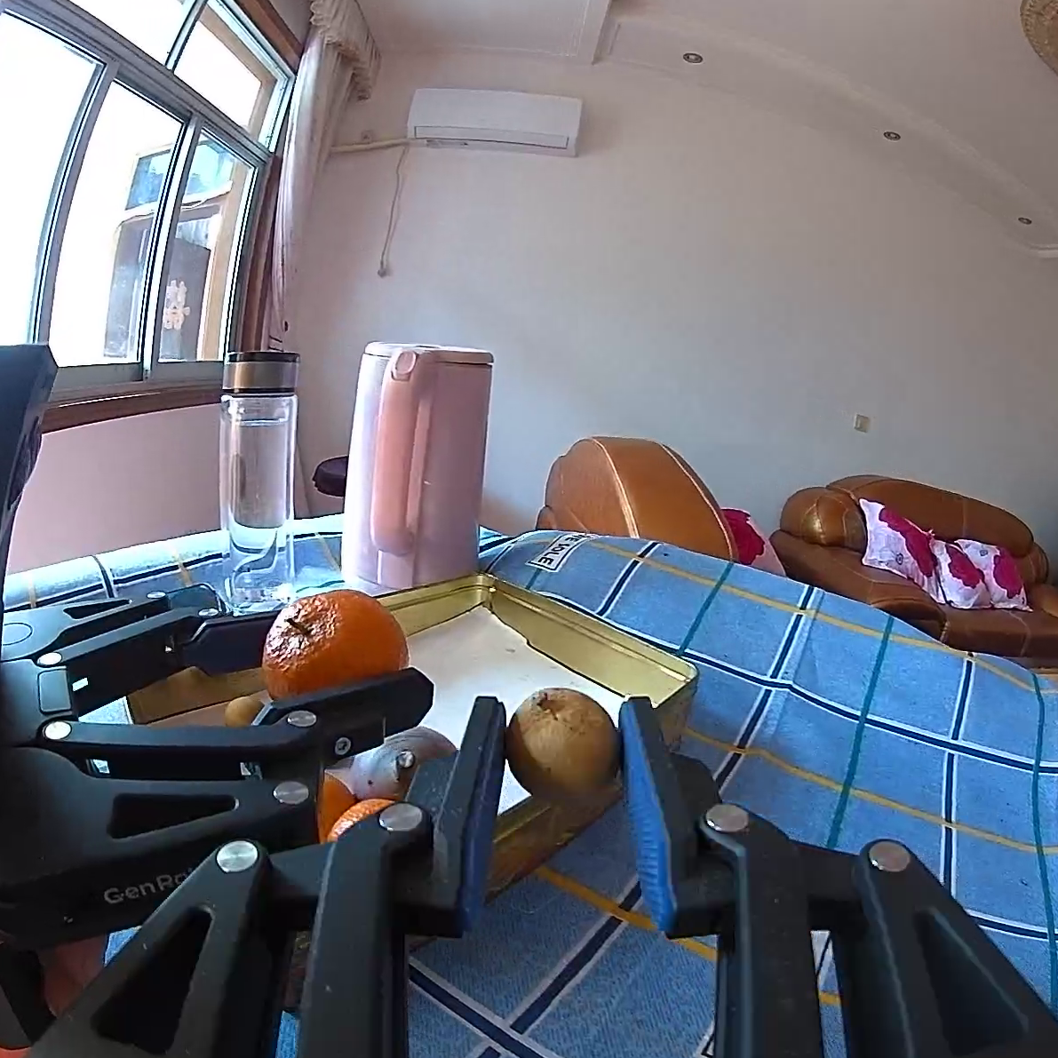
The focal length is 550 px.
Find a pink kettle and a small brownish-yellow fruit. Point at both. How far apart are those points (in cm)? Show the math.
Pink kettle: at (425, 400), depth ≈ 39.7 cm
Small brownish-yellow fruit: at (562, 740), depth ≈ 10.6 cm
Offset in the image plane ≈ 19.5 cm
Depth offset = 39.7 - 10.6 = 29.1 cm
Distance = sqrt(offset in the image plane^2 + depth offset^2) = sqrt(19.5^2 + 29.1^2) = 35.0 cm
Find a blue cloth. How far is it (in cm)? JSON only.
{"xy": [952, 760], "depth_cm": 29.4}
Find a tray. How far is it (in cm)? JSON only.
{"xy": [469, 656], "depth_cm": 38.1}
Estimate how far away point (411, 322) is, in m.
2.265
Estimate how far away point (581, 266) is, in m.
2.223
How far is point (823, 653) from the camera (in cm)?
38.6
